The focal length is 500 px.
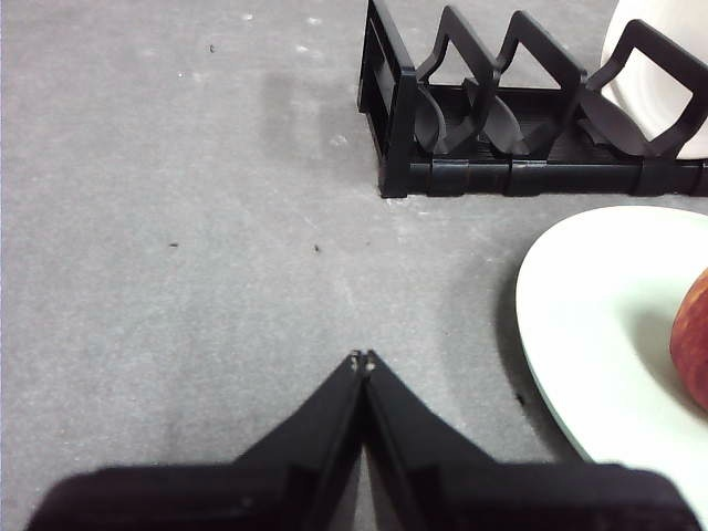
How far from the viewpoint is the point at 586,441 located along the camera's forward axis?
18.0cm

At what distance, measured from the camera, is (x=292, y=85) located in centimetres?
39.6

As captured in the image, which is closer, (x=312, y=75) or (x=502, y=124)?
(x=502, y=124)

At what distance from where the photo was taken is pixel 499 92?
38.6 cm

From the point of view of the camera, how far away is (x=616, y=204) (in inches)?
12.92

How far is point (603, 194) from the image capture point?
0.34 meters

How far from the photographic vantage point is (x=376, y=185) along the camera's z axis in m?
0.32

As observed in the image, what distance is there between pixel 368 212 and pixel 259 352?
0.11 metres

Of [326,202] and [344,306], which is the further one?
[326,202]

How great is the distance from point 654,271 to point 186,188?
0.871 ft

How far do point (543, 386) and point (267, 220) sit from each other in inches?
6.62

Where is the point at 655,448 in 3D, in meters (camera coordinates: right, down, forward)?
(0.117, 0.073, 0.201)

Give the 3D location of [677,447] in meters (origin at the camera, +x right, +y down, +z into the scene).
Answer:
(0.127, 0.073, 0.203)

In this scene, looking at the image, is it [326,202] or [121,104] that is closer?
[326,202]

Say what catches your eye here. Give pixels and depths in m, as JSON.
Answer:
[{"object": "plate", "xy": [597, 310], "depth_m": 0.252}]

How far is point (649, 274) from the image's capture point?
0.889ft

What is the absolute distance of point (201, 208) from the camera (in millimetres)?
283

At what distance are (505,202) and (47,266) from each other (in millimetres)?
255
